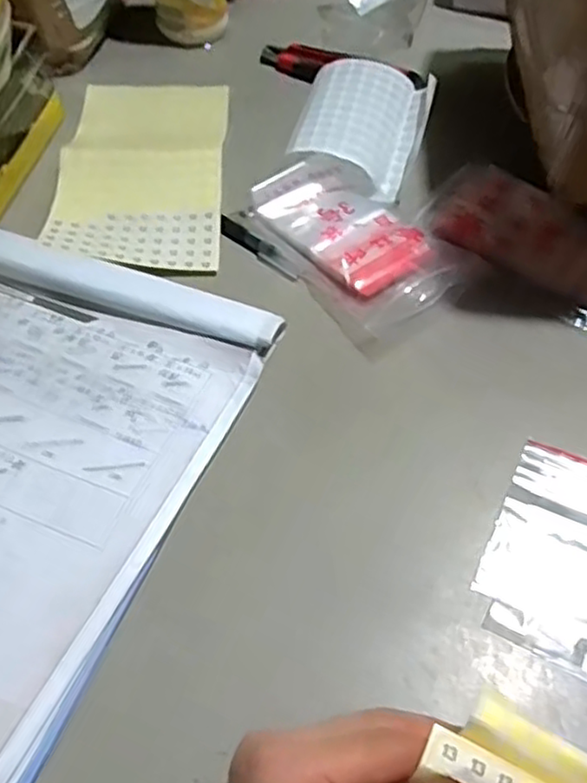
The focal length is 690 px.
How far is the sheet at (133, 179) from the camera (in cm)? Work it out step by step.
Endpoints: (38, 236), (220, 236)
Real span: about 14.5 cm
Apparent span = 220 - 38 = 182 px
Depth = focal length * real span / apparent span = 690 * 14.5 / 182 = 55.0 cm
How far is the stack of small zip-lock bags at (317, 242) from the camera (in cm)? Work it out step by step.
Endpoints: (272, 175), (427, 318)
Real span: about 15.4 cm
Apparent span = sqrt((427 - 272)^2 + (318 - 175)^2) = 211 px
Depth = focal length * real span / apparent span = 690 * 15.4 / 211 = 50.4 cm
